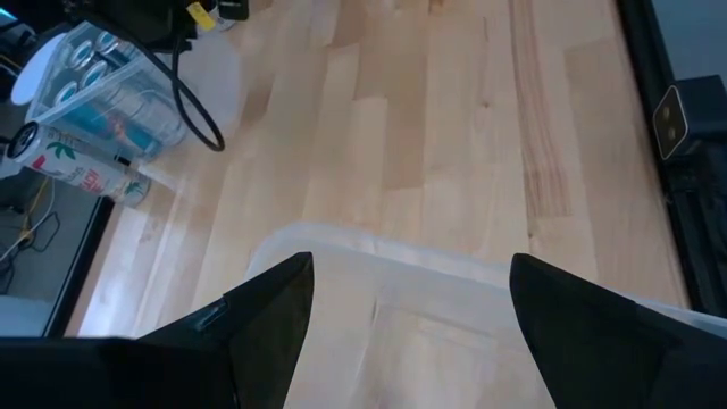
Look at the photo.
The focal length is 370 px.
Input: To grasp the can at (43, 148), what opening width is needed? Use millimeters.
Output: 56 mm
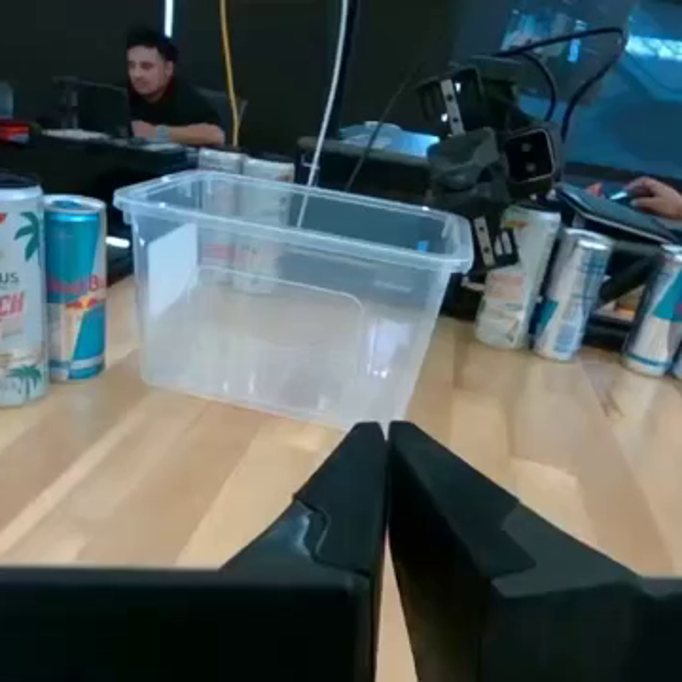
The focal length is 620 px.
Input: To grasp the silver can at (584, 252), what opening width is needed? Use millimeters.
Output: 51 mm
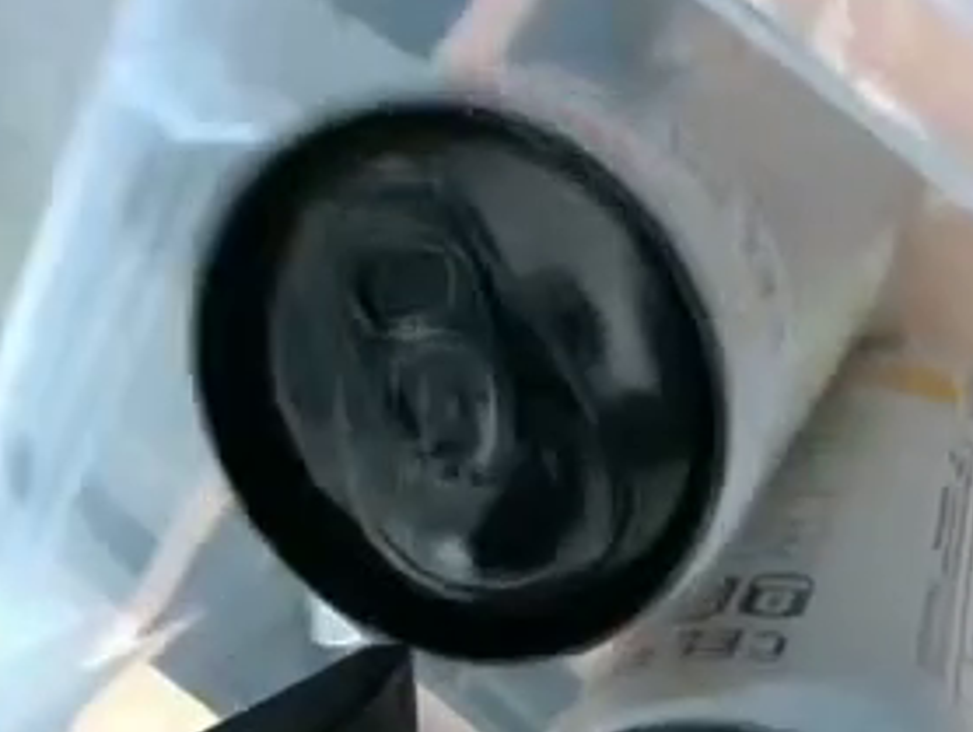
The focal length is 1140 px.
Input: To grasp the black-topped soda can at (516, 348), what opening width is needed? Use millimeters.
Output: 60 mm
